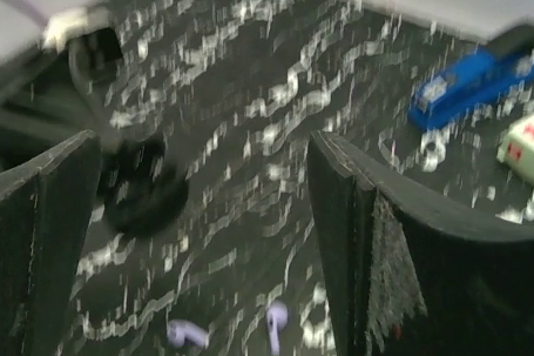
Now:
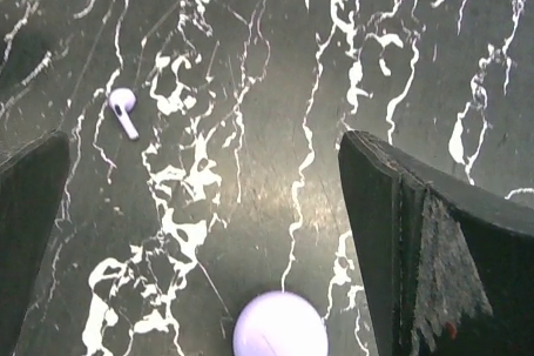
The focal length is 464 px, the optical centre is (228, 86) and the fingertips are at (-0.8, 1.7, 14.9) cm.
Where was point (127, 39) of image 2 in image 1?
[296, 268]
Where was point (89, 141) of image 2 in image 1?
[240, 340]
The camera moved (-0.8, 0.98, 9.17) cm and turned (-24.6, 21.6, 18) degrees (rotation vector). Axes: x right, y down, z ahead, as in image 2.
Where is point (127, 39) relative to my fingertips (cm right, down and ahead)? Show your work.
Same point in image 1: (296, 268)
Lens distortion: small
Without the rotation = (296, 268) rotated by (24.6, -21.6, -18) degrees = (140, 61)
Shift in y = 61 − 39 = 22 px
Pixels from centre = 61 − 86 = -25 px
Depth = (focal length × move down − pixels from centre × move ahead) ÷ shift = (464 × 0.98 − (-25) × 9.17) ÷ 22 = (454.72 − (-229.25)) ÷ 22 = 683.97 ÷ 22 = 31.1 cm
Right of the camera = (x − centre x) × depth ÷ focal length = (127 − 228) × 31.1 ÷ 464 = -6.8 cm
Down from the camera = (y − centre y) × depth ÷ focal length = (39 − 86) × 31.1 ÷ 464 = -3.2 cm
From the fingertips = (right, down, depth) − fingertips = (-6.8, -3.2, 31.1) − (-0.8, 1.7, 14.9) = (-6.0, -4.9, 16.2) cm
Between the fingers? no
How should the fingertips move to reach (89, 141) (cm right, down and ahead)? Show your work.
Same point in image 1: (240, 340)
Lens distortion: small
Without the rotation = (240, 340) rotated by (24.6, -21.6, -18) degrees = (112, 137)
Shift in x = 112 − 89 = 23 px
Pixels from centre = 112 − 228 = -116 px
Depth = (focal length × move right − pixels from centre × move ahead) ÷ shift = (464 × (-0.8) − (-116) × 9.17) ÷ 23 = (-371.2 − (-1063.72)) ÷ 23 = 692.52 ÷ 23 = 30.1 cm
Right of the camera = (x − centre x) × depth ÷ focal length = (89 − 228) × 30.1 ÷ 464 = -9.0 cm
Down from the camera = (y − centre y) × depth ÷ focal length = (141 − 86) × 30.1 ÷ 464 = 3.6 cm
From the fingertips = (right, down, depth) − fingertips = (-9.0, 3.6, 30.1) − (-0.8, 1.7, 14.9) = (-8.2, 1.9, 15.2) cm
Between the fingers? no
